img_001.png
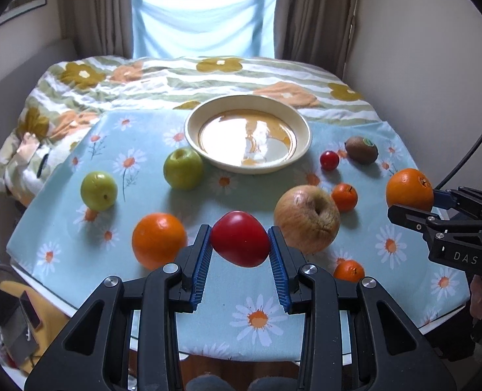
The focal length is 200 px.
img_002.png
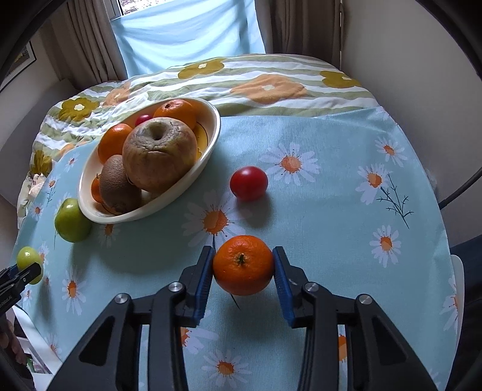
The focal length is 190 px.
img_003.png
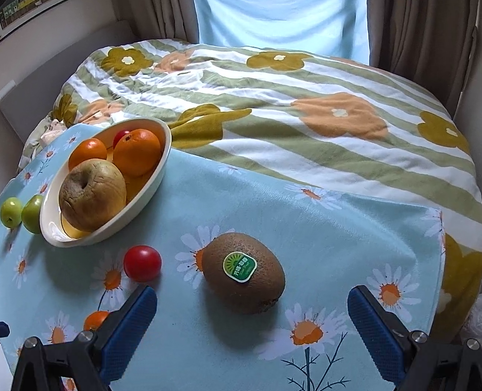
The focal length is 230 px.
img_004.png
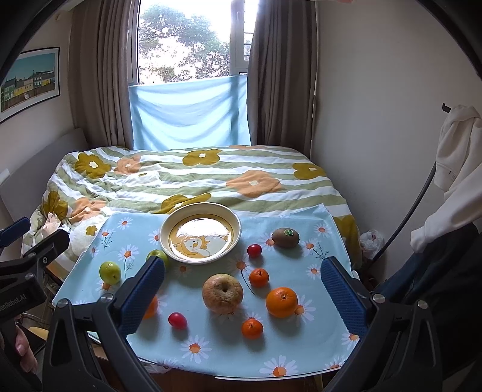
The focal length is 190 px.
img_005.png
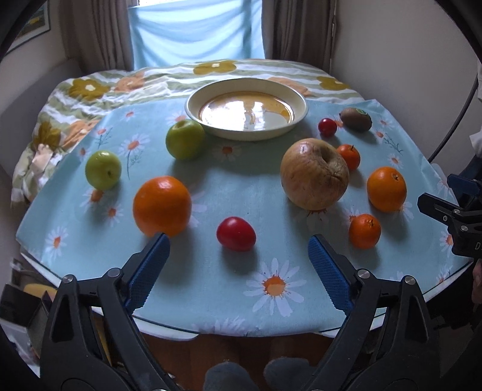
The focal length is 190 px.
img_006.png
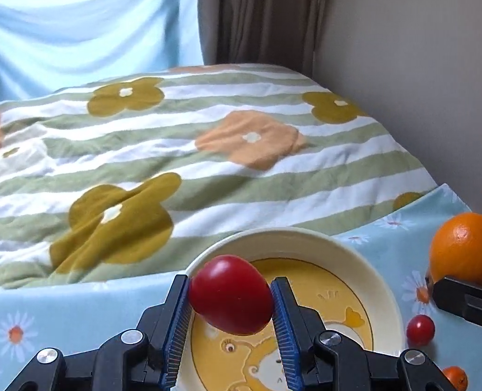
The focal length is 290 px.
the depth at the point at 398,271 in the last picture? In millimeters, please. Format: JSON {"estimate_mm": 285}
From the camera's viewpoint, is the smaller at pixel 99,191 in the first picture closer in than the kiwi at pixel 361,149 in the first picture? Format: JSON {"estimate": true}
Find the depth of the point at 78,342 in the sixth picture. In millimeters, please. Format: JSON {"estimate_mm": 201}
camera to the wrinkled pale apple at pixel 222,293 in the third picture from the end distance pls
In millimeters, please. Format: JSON {"estimate_mm": 279}
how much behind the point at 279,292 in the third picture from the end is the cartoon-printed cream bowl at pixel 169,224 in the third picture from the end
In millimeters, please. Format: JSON {"estimate_mm": 159}
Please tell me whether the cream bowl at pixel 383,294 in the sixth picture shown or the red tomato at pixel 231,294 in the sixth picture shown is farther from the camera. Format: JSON {"estimate": "cream bowl"}
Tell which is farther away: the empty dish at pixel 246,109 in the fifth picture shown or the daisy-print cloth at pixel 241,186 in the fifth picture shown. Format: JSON {"estimate": "empty dish"}
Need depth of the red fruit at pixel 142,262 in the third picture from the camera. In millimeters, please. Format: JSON {"estimate_mm": 162}
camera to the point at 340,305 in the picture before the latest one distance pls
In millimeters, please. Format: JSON {"estimate_mm": 63}
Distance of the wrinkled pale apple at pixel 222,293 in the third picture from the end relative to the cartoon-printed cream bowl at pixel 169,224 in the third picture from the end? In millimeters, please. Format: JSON {"estimate_mm": 254}
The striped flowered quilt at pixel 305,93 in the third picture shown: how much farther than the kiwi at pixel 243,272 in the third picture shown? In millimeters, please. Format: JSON {"estimate_mm": 547}
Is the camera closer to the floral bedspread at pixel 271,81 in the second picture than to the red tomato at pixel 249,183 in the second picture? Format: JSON {"estimate": false}
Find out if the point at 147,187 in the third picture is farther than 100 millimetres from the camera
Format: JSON {"estimate": true}
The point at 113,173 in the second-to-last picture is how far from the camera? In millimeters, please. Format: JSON {"estimate_mm": 198}
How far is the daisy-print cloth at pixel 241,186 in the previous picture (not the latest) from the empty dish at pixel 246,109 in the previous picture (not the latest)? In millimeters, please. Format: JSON {"estimate_mm": 166}
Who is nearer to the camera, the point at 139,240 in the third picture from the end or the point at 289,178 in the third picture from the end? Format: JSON {"estimate": "point at 139,240 in the third picture from the end"}
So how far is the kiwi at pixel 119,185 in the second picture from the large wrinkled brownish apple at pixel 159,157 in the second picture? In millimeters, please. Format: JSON {"estimate_mm": 55}
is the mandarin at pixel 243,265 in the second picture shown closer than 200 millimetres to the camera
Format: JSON {"estimate": true}
